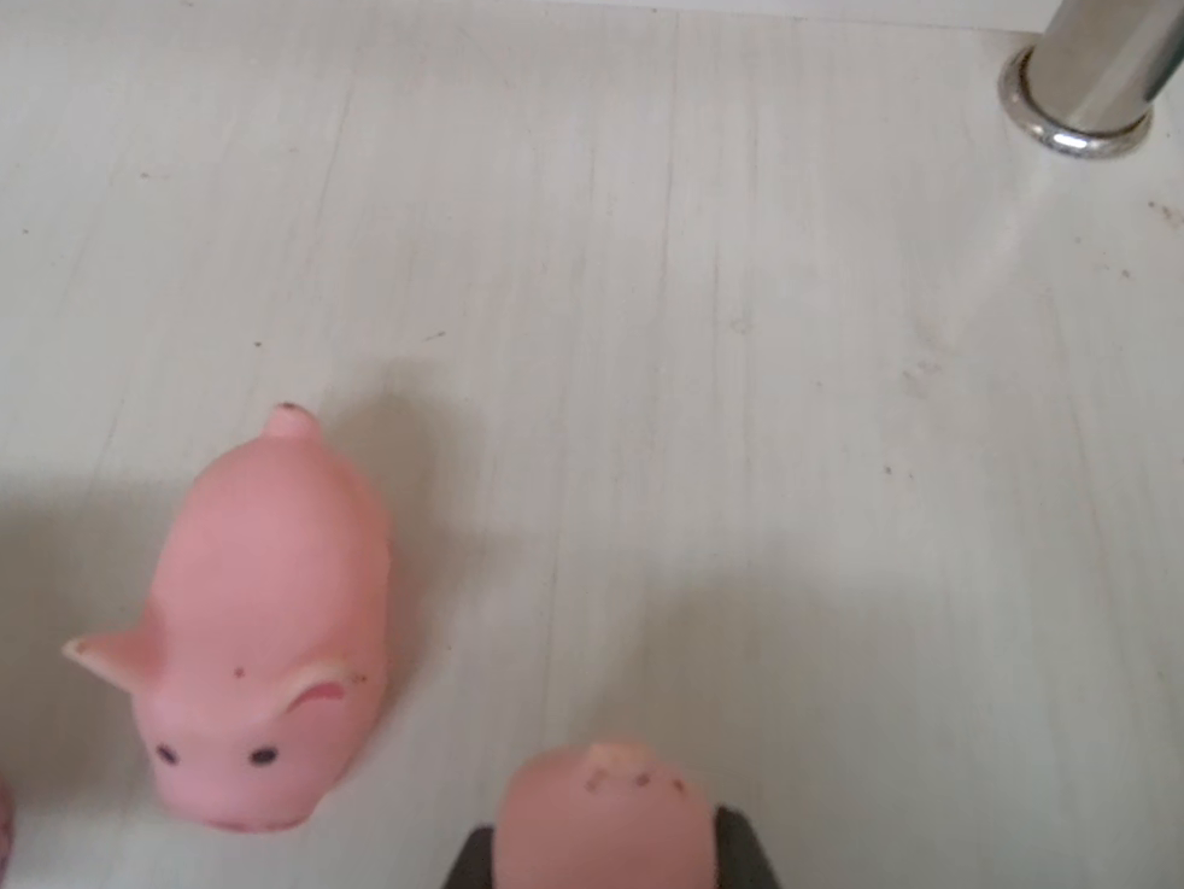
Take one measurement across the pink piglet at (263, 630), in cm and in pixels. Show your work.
Real span ≈ 3.6 cm
Edge pixels: (161, 550), (379, 720)
Apparent span = √((379 - 161)² + (720 - 550)²) = 276 px
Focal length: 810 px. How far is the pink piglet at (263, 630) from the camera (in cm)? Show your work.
Distance from the camera = focal length · real span / apparent span = 810 · 3.6 / 276 = 10.6 cm
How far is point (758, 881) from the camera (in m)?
0.083
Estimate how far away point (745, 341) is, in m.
0.156
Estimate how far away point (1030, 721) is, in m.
0.126
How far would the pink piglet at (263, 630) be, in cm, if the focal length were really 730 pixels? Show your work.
Distance from the camera = focal length · real span / apparent span = 730 · 3.6 / 276 = 9.5 cm
